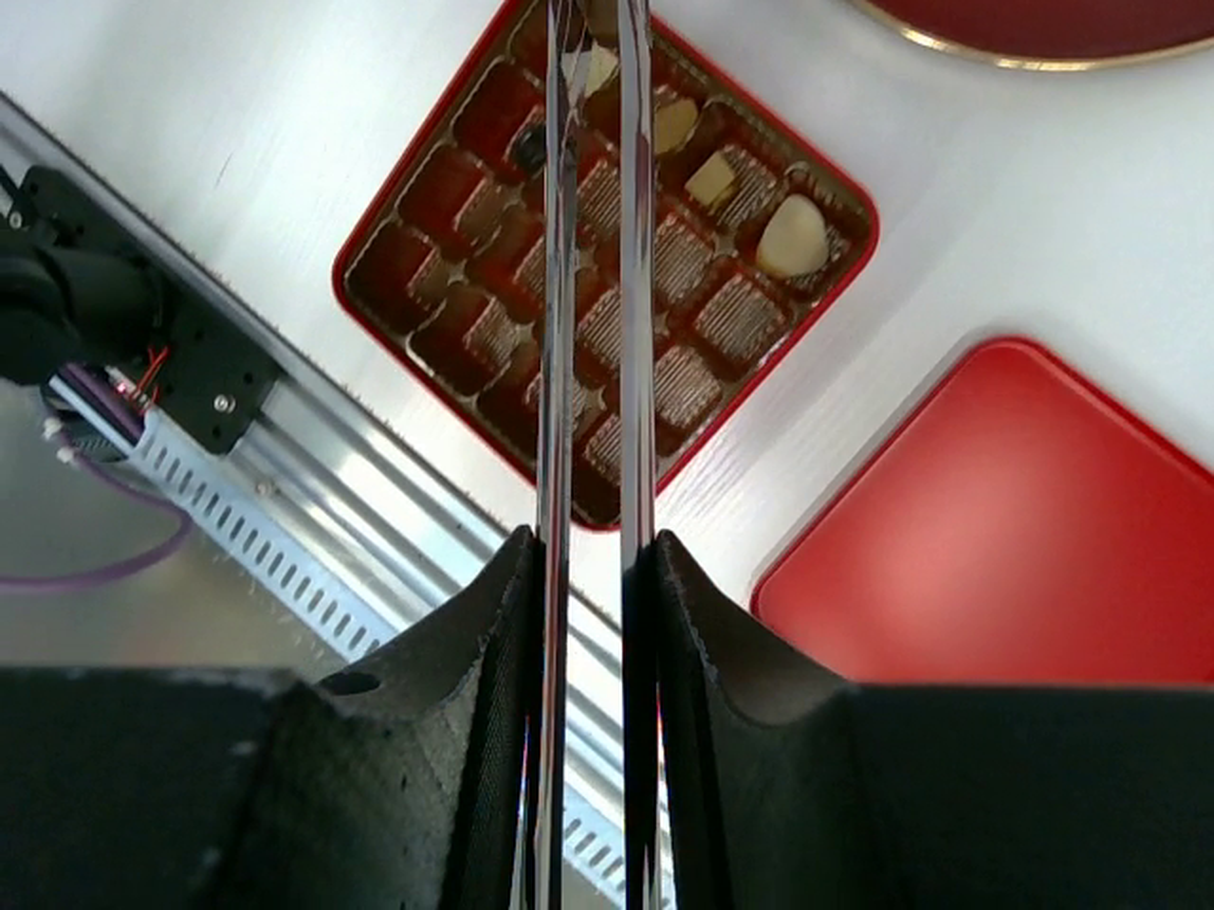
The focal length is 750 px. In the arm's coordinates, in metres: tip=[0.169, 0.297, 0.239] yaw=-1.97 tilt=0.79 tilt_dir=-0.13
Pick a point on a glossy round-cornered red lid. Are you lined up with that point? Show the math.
Glossy round-cornered red lid: at (1021, 539)
Going straight down, the gripper lands at: (725, 439)
Gap right in the picture ≈ 0.135 m
Gap up in the picture ≈ -0.042 m
Picture right, in the arm's axes = (cos(yaw), sin(yaw)) = (cos(-1.97), sin(-1.97)) = (-0.389, -0.921)
Picture up, in the arm's axes = (-sin(yaw), cos(yaw)) = (0.921, -0.389)
Move = gap right × picture right + gap up × picture up = 0.135 × (-0.389, -0.921) + (-0.042) × (0.921, -0.389) = (-0.091, -0.108) m
Goal = tip + move = (0.169, 0.297) + (-0.091, -0.108) = (0.078, 0.189) m
Length of the move = √((-0.091)² + (-0.108)²) = 0.141 m
Lined up (within 0.02 m)? 0.141 ≥ 0.02, so no
